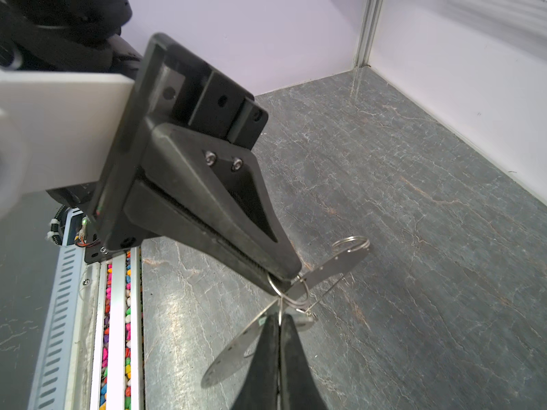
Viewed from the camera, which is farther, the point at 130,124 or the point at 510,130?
the point at 510,130

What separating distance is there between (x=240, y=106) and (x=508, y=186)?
56.2 cm

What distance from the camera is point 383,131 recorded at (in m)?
0.543

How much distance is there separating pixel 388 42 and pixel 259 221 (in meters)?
0.780

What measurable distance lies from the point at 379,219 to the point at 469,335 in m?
0.188

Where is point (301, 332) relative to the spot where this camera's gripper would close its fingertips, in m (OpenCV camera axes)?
(0.038, 0.117, 0.227)

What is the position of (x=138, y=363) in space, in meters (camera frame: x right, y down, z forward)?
(-0.181, 0.200, 0.321)

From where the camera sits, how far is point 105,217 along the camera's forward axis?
116 mm

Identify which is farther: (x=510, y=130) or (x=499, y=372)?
(x=510, y=130)

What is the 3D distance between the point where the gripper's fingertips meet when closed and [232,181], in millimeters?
75

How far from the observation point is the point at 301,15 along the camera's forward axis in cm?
60.8

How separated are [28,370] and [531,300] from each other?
0.701 m

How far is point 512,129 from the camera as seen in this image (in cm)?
44.9

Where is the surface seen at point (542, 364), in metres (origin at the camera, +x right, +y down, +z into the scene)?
(0.335, 0.187, 0.288)

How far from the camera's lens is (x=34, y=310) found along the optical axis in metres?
0.364

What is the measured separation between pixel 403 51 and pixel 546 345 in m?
0.652

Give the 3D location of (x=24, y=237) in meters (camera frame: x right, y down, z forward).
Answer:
(-0.460, 0.056, 0.436)

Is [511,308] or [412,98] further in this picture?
[412,98]

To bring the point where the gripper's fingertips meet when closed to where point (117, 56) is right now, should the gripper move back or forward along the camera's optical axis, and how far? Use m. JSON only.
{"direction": "forward", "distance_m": 0.046}

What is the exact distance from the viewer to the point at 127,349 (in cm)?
33.1

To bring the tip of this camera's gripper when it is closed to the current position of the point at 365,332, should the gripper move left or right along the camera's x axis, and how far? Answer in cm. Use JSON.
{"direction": "right", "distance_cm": 12.6}

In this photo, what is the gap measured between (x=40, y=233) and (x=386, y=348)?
2.002 ft

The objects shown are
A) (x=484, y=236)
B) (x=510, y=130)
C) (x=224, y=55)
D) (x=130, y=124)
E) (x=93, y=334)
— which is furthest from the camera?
(x=224, y=55)

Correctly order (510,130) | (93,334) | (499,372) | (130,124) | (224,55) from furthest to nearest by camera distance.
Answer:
(224,55), (510,130), (93,334), (499,372), (130,124)

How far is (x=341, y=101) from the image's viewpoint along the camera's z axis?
2.045 feet

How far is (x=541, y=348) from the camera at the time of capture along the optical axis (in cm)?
29.7

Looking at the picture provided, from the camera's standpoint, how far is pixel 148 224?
0.355 ft
